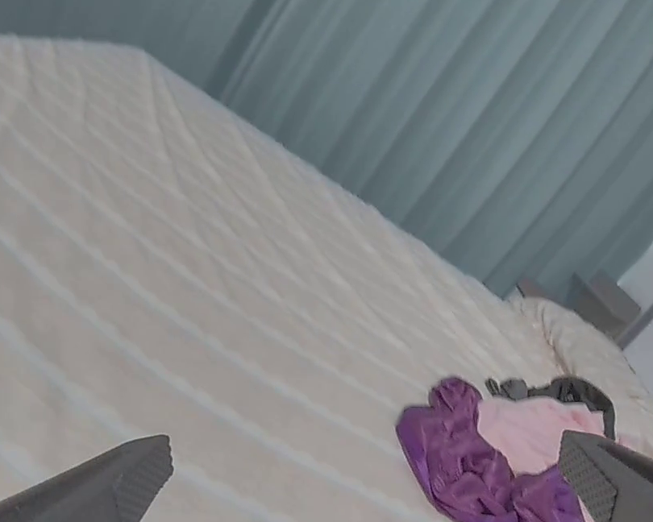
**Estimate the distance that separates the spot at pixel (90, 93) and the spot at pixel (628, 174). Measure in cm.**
176.2 cm

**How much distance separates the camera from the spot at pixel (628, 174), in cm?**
136.1 cm

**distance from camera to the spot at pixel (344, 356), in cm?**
57.8 cm

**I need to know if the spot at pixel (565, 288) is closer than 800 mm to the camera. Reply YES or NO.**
NO

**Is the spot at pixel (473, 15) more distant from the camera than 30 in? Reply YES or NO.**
YES

